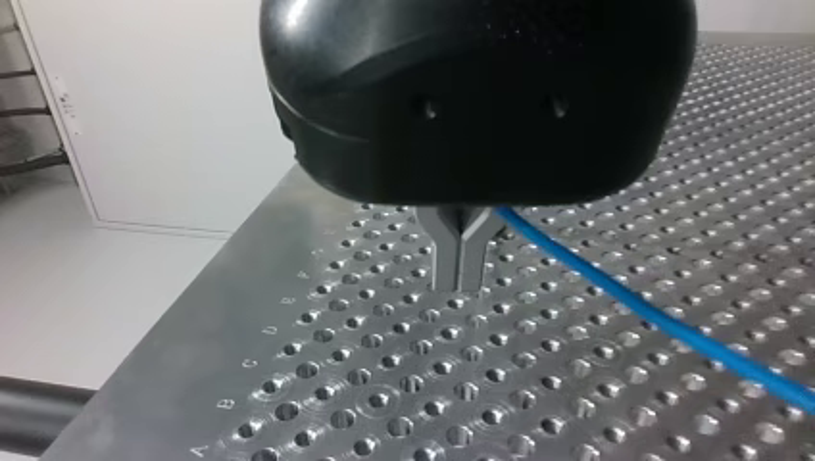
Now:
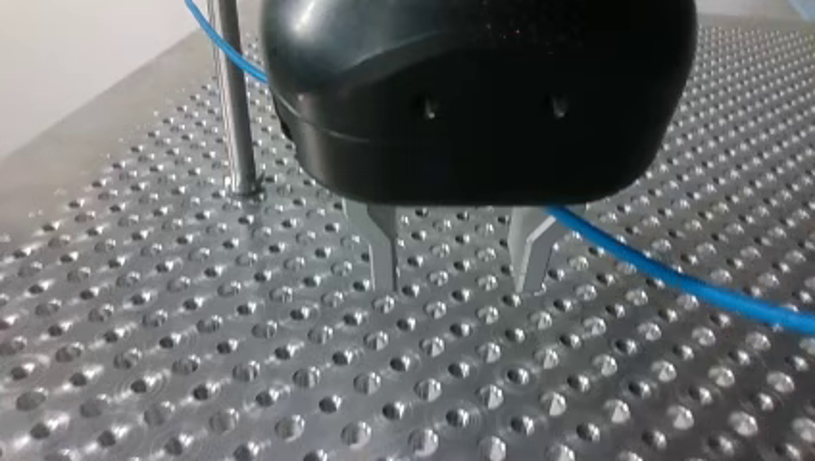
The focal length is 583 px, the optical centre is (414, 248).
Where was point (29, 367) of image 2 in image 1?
[380, 398]
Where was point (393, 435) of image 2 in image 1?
out of view
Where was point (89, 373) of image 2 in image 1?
[435, 405]
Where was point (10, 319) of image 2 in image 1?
[341, 352]
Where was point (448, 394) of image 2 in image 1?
[787, 439]
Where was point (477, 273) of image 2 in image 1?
[759, 315]
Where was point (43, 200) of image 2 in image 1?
[317, 239]
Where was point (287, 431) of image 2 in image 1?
out of view
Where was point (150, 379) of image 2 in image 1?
[493, 413]
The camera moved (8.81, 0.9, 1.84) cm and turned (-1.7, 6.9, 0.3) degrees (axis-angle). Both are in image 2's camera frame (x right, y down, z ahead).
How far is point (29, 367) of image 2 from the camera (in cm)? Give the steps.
Same point in image 1: (380, 398)
Lens distortion: small
With the camera's turn undone = (380, 398) rotated by (1.7, -6.9, -0.3) degrees = (310, 382)
Parallax in x = 310 - 29 = 281 px
Pixels from centre = 310 - 414 = -104 px
Depth = (focal length * move right - pixels from centre * move ahead) / parallax = (583 * 8.81 - (-104) * 1.84) / 281 = (5136.23 - (-191.36)) / 281 = 5327.59 / 281 = 19.0 cm
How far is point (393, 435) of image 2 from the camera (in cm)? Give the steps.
Same point in image 1: out of view, so can't triangulate
Estimated depth ~ 17.6 cm
